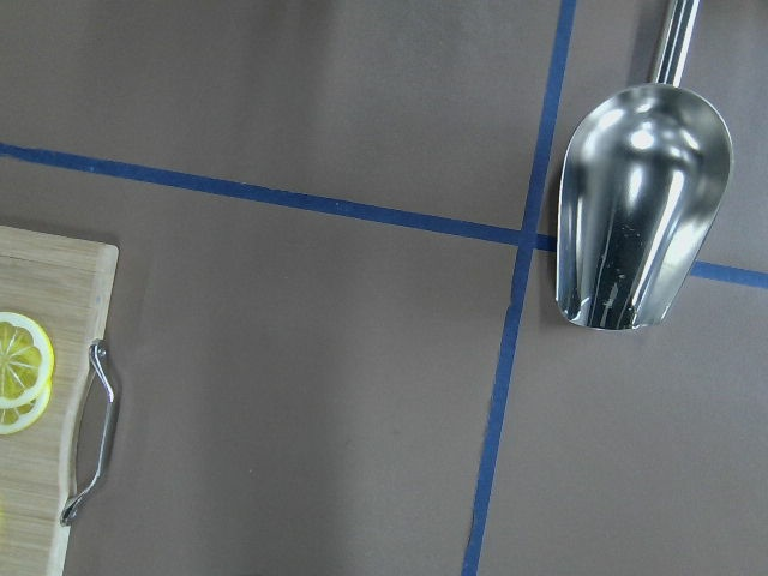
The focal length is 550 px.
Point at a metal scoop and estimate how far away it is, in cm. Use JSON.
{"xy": [649, 159], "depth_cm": 33.2}
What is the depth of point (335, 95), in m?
0.365
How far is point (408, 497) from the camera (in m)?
0.363
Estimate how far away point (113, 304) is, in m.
0.363
